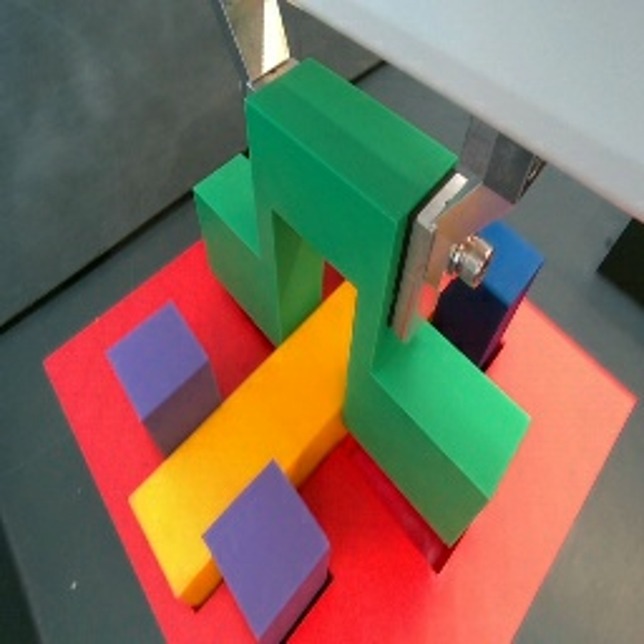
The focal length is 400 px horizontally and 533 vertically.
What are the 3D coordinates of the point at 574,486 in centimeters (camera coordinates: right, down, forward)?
(12.6, 5.9, 18.9)

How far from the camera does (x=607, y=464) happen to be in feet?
0.814

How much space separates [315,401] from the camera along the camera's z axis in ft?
0.581

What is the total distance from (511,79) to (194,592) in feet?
0.532

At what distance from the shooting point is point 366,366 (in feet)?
0.494

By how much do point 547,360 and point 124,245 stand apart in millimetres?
315

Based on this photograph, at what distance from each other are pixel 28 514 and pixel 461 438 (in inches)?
9.77

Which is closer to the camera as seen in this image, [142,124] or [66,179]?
[66,179]

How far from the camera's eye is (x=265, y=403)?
17.6cm

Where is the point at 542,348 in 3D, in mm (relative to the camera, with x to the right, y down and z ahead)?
(129, 10, 222)

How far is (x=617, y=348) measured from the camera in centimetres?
28.5

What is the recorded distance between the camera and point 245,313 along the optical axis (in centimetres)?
23.1

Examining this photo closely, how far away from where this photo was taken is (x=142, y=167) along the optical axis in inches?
12.73

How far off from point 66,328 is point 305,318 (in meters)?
0.200

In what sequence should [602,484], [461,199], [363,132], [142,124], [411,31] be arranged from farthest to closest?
[142,124], [602,484], [363,132], [461,199], [411,31]

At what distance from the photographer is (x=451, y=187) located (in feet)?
0.370

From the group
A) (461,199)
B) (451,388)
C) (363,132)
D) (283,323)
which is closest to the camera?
(461,199)

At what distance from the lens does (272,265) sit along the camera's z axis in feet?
0.564

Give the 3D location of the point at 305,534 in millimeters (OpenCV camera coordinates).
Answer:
(-3, 51, 126)

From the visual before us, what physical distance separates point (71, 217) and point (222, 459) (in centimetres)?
22.7

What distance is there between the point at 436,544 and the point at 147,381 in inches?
6.54

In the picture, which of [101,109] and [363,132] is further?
[101,109]

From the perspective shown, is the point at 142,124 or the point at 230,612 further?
the point at 142,124
